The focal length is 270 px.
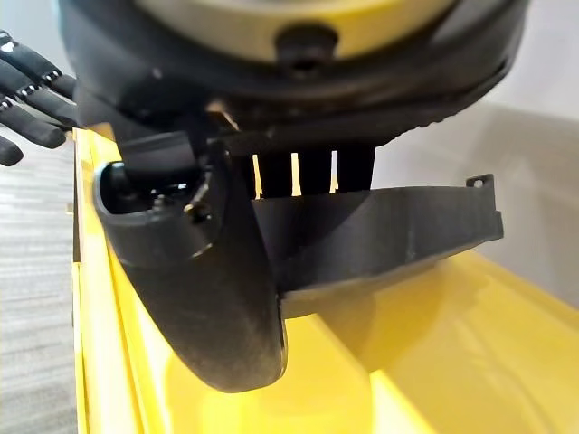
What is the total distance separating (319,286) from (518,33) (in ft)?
0.283

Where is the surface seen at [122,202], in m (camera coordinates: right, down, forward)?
(-0.037, -0.006, 0.061)

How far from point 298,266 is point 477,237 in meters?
0.110

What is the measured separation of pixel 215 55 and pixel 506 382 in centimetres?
21.8

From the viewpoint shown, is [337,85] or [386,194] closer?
[337,85]

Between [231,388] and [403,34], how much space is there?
0.363ft

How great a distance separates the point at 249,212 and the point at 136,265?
0.029m

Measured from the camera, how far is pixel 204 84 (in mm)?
56

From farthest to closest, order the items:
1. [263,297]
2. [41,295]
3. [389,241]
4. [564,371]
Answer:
1. [41,295]
2. [564,371]
3. [389,241]
4. [263,297]

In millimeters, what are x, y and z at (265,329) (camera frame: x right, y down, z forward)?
(-7, 31, 83)

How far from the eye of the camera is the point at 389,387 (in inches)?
5.72

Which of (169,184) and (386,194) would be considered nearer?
(169,184)

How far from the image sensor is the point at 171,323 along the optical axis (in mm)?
74

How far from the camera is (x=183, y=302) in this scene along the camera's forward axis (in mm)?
69

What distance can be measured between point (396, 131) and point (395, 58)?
2.7 cm

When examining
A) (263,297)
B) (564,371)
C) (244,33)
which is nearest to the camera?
(244,33)

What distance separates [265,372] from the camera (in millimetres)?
93

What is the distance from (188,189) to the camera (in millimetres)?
63

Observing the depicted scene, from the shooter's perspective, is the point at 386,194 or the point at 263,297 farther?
the point at 386,194

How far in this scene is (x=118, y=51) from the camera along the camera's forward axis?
0.171 feet

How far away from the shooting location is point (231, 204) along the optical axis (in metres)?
0.067

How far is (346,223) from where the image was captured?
3.78 inches

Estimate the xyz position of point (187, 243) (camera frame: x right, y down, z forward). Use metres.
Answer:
(-0.023, 0.004, 0.061)
